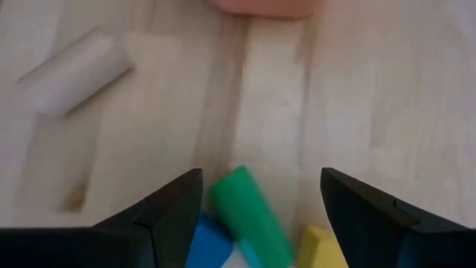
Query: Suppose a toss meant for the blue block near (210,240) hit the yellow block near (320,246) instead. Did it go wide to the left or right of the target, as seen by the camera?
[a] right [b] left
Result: a
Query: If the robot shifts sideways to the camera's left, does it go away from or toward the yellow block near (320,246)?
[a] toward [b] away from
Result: b
